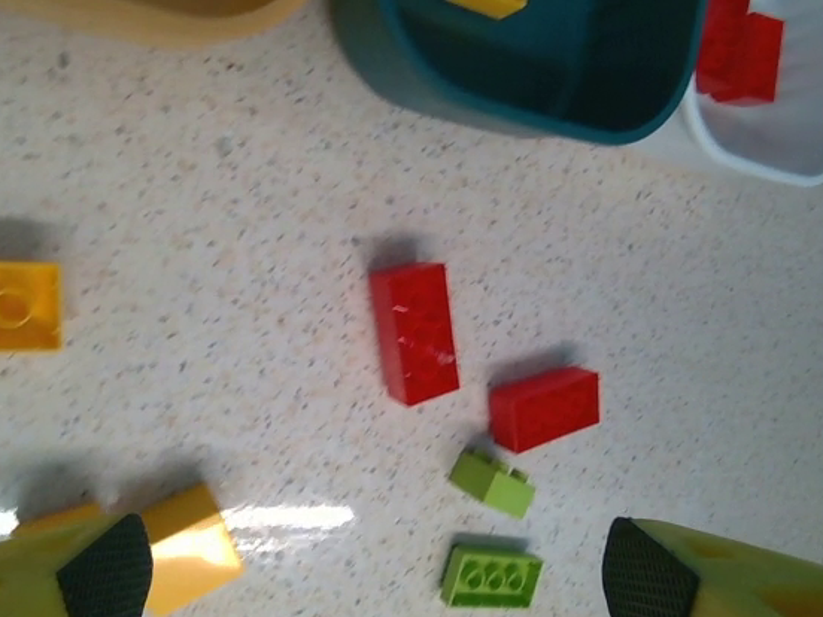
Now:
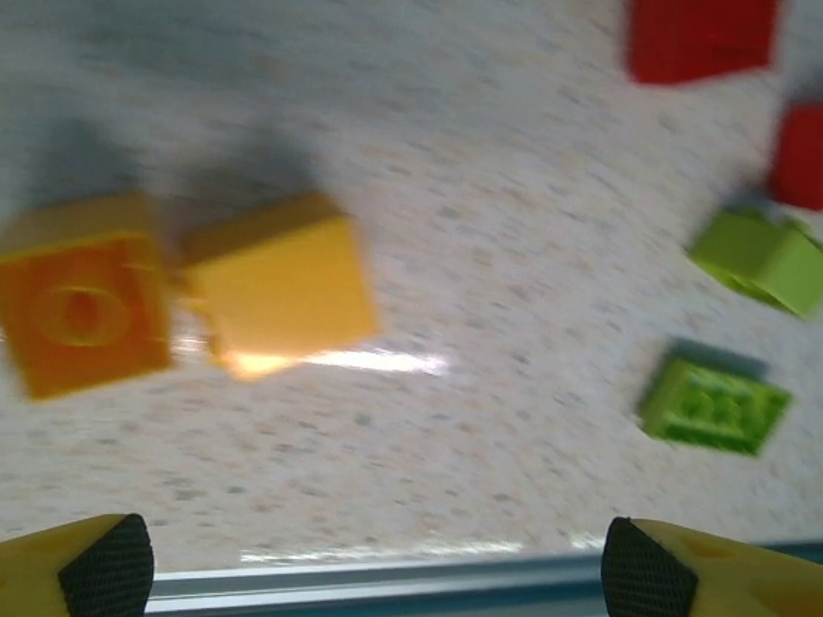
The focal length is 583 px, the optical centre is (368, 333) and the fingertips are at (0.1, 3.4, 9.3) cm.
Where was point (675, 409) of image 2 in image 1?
[464, 582]
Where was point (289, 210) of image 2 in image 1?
[186, 501]
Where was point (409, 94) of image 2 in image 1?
[255, 421]
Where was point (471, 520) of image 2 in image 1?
out of view
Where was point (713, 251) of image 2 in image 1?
[461, 479]
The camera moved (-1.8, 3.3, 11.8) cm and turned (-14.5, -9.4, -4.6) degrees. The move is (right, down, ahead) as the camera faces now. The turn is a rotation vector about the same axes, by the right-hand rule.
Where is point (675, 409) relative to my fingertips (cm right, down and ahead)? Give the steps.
In image 1: (464, 582)
Lens distortion: small
Corrected for the turn = (464, 582) rotated by (14.5, 9.4, 4.6) degrees = (541, 437)
Disparity in x = 541 - 675 = -134 px
Pixels from centre = 541 - 368 = 173 px
Depth = (focal length * move right - pixels from centre * move ahead) / disparity = (583 * (-1.8) - 173 * 11.8) / (-134) = (-1049.4 - 2041.4) / (-134) = -3090.8 / (-134) = 23.1 cm
Right of the camera ≈ 12.3 cm
Down from the camera ≈ 3.1 cm
Offset = (right, down, depth) - fingertips = (12.3, 3.1, 23.1) - (0.1, 3.4, 9.3) = (12.2, -0.3, 13.8) cm
Would the fingertips close on that exact spot? no
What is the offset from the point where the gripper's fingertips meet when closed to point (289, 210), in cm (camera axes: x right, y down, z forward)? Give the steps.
In image 1: (186, 501)
Lens distortion: small
Corrected for the turn = (186, 501) rotated by (14.5, 9.4, 4.6) degrees = (285, 335)
Disparity in y = 335 - 210 = 125 px
Pixels from centre = 335 - 333 = 2 px
Depth = (focal length * move down - pixels from centre * move ahead) / disparity = (583 * 3.3 - 2 * 11.8) / 125 = (1923.9 - 23.6) / 125 = 1900.3 / 125 = 15.2 cm
Right of the camera = (x - centre x) * depth / focal length = (289 - 368) * 15.2 / 583 = -2.1 cm
Down from the camera = (y - centre y) * depth / focal length = (210 - 333) * 15.2 / 583 = -3.2 cm
Offset = (right, down, depth) - fingertips = (-2.1, -3.2, 15.2) - (0.1, 3.4, 9.3) = (-2.2, -6.6, 5.9) cm
Would the fingertips close on that exact spot? no
